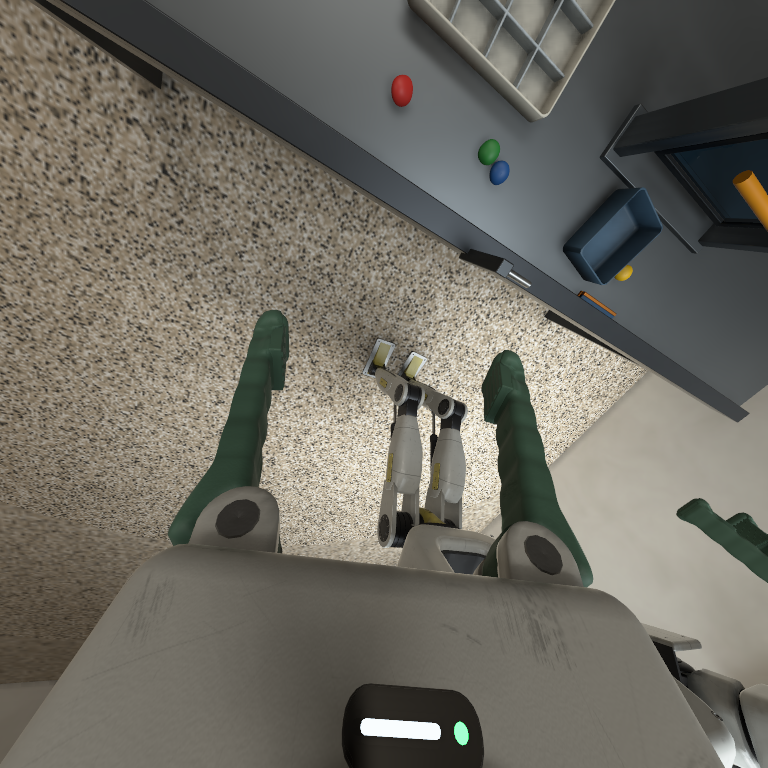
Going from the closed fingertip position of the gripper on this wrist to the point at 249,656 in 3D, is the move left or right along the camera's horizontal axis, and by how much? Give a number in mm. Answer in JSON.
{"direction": "left", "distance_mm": 24}

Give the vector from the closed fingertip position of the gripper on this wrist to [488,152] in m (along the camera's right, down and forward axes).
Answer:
(0.146, -0.314, 0.224)

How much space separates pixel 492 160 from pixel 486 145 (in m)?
0.021

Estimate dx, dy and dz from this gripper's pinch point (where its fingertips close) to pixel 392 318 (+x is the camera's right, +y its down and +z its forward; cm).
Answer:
(3.9, -31.1, 122.4)

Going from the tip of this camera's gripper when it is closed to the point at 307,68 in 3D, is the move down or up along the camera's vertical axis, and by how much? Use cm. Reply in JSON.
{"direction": "up", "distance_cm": 36.5}

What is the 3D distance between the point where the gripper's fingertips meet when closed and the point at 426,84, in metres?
0.421

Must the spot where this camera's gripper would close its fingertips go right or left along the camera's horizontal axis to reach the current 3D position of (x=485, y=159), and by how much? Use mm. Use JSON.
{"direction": "right", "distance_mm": 144}

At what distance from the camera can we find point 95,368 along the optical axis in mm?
1284

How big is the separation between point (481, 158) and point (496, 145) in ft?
0.075

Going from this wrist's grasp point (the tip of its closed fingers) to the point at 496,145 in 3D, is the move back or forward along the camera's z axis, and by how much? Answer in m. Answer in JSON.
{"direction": "forward", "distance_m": 0.220}

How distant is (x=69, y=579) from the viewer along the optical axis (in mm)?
2052

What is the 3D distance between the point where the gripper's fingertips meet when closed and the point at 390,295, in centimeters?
123.0

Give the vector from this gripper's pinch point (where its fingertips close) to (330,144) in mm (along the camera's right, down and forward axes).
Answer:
(-73, -288, 180)

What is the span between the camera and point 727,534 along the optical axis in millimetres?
316

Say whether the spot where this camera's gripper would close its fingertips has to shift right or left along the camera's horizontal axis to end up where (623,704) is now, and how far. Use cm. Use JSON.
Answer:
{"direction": "right", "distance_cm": 3.3}

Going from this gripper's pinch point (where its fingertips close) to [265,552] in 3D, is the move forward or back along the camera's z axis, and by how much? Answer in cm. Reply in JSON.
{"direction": "back", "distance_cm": 12.1}

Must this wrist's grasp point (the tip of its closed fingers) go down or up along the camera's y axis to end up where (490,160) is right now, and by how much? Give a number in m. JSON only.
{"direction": "up", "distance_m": 0.307}

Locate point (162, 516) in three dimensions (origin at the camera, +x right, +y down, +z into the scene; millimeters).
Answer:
(-1492, 893, 1868)

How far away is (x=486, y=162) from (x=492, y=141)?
0.024 m

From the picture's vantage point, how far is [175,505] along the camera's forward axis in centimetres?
183.4
